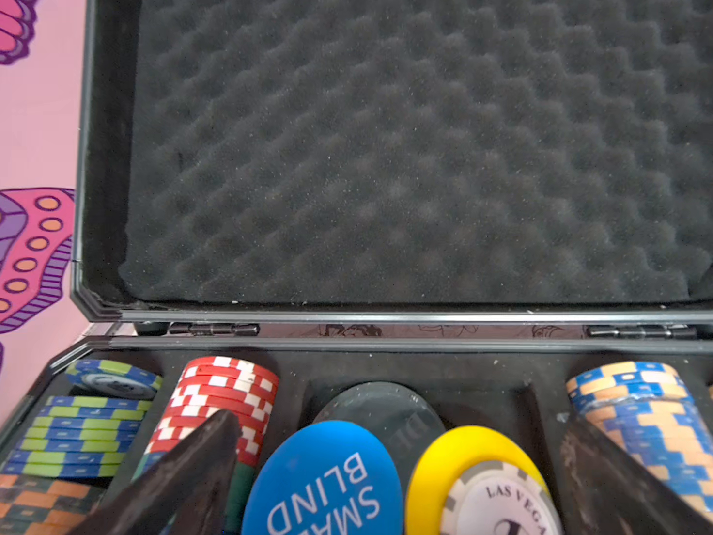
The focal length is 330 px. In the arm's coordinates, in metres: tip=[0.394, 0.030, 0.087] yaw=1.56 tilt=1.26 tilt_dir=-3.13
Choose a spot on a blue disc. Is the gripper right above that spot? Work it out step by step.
Blue disc: at (321, 484)
Spot straight below the gripper: (404, 460)
Offset right in the picture ~ -0.026 m
Offset up in the picture ~ -0.008 m
Picture right, in the arm's axes = (cos(yaw), sin(yaw)) = (cos(1.56), sin(1.56)) = (0.011, 1.000)
Picture up, in the arm's axes = (-sin(yaw), cos(yaw)) = (-1.000, 0.011)
Move = offset right * picture right + offset up * picture up = -0.026 * (0.011, 1.000) + (-0.008) * (-1.000, 0.011) = (0.008, -0.026) m
New position = tip + move = (0.394, 0.030) + (0.008, -0.026) = (0.402, 0.004) m
Length of the move = sqrt(0.008**2 + (-0.026)**2) = 0.027 m
Lined up (within 0.02 m)? 0.027 >= 0.02, so no
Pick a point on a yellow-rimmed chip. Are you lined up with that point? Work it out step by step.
Yellow-rimmed chip: at (488, 494)
Spot straight below the gripper: (404, 460)
Offset right in the picture ~ 0.026 m
Offset up in the picture ~ -0.012 m
Picture right, in the arm's axes = (cos(yaw), sin(yaw)) = (cos(1.56), sin(1.56)) = (0.011, 1.000)
Picture up, in the arm's axes = (-sin(yaw), cos(yaw)) = (-1.000, 0.011)
Move = offset right * picture right + offset up * picture up = 0.026 * (0.011, 1.000) + (-0.012) * (-1.000, 0.011) = (0.012, 0.026) m
New position = tip + move = (0.394, 0.030) + (0.012, 0.026) = (0.406, 0.056) m
Length of the move = sqrt(0.012**2 + 0.026**2) = 0.029 m
Lined up (within 0.02 m)? 0.029 >= 0.02, so no
